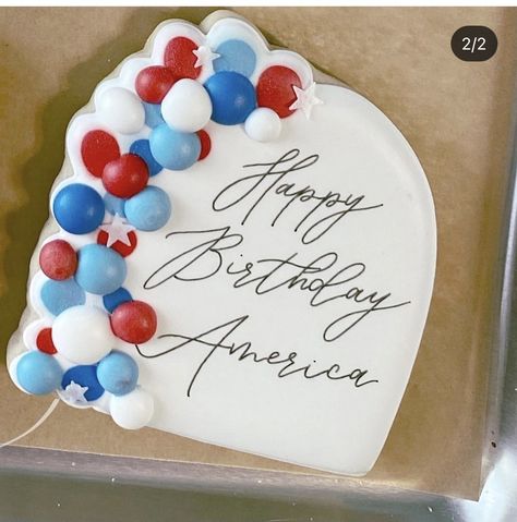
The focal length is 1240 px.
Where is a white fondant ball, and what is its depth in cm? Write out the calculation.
Position in the image: (83, 335)
Endpoints: (52, 325), (113, 343)
Span in pixels = √((113 − 52)² + (343 − 325)²) = 64 px
Actual span ≈ 1.4 cm
Depth = focal length × actual span ÷ span in pixels = 1240 × 1.4 ÷ 64 = 27.1 cm
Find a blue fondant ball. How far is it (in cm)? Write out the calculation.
Position in the image: (230, 97)
Endpoints: (223, 71), (238, 122)
Span in pixels = √((238 − 223)² + (122 − 71)²) = 53 px
Actual span ≈ 1.2 cm
Depth = focal length × actual span ÷ span in pixels = 1240 × 1.2 ÷ 53 = 28.1 cm
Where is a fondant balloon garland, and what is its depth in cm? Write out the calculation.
Position in the image: (137, 205)
Endpoints: (43, 391), (232, 19)
Span in pixels = √((232 − 43)² + (391 − 19)²) = 417 px
Actual span ≈ 9.3 cm
Depth = focal length × actual span ÷ span in pixels = 1240 × 9.3 ÷ 417 = 27.7 cm
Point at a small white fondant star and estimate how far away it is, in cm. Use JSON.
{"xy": [305, 99], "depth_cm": 27.6}
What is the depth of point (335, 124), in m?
0.28
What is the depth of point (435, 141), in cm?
29.3
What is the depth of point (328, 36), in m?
0.29
